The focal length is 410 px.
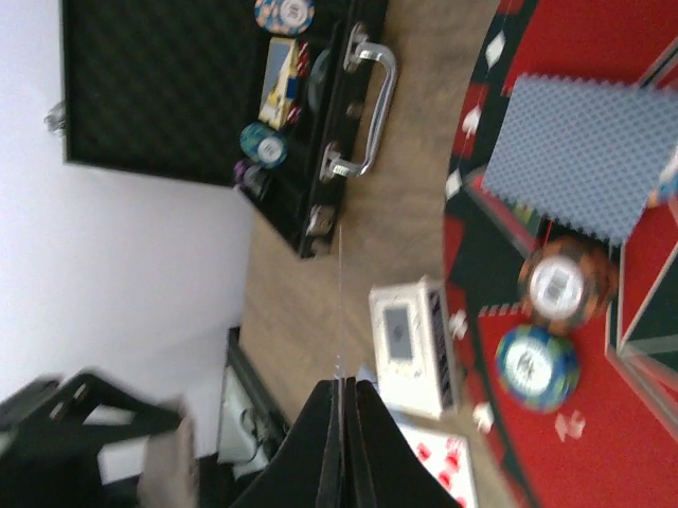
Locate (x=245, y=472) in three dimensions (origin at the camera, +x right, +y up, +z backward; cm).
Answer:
(-11.0, -26.2, -49.1)

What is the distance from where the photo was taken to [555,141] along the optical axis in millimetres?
203

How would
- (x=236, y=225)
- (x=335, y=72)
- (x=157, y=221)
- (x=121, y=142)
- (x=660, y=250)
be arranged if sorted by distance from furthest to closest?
(x=236, y=225)
(x=157, y=221)
(x=121, y=142)
(x=335, y=72)
(x=660, y=250)

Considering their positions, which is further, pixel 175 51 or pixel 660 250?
pixel 175 51

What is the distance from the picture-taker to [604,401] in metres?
0.199

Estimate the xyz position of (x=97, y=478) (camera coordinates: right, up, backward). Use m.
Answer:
(-0.142, -0.134, -0.243)

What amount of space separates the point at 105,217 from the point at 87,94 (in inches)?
6.40

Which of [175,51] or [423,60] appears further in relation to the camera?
[175,51]

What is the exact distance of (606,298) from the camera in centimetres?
18.8

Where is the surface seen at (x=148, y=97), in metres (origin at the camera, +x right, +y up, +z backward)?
(-0.228, 0.189, -0.497)

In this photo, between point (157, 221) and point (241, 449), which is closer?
point (157, 221)

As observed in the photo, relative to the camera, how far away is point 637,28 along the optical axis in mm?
183

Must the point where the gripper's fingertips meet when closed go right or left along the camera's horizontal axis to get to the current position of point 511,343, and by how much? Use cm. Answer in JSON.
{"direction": "right", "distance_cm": 9.4}

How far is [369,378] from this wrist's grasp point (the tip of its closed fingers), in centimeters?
28.6

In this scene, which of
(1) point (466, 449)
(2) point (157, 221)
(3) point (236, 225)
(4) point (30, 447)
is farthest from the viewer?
(3) point (236, 225)

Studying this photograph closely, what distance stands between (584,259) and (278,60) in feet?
1.285

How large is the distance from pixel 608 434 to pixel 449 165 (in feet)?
0.584

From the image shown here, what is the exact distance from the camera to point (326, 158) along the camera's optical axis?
14.42 inches

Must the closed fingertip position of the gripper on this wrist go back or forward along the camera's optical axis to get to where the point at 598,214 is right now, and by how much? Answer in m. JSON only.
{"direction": "forward", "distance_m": 0.092}

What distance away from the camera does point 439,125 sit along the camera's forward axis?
29.0 centimetres

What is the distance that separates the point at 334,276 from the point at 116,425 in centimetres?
23.8

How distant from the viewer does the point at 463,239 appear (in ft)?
0.891

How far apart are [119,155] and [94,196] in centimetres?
7.5

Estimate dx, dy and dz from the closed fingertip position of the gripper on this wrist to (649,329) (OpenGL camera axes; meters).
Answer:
(0.138, 0.001, -0.087)

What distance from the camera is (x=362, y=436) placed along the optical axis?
6.7 cm

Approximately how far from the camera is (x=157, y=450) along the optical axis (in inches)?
8.57

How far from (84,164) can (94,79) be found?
102 millimetres
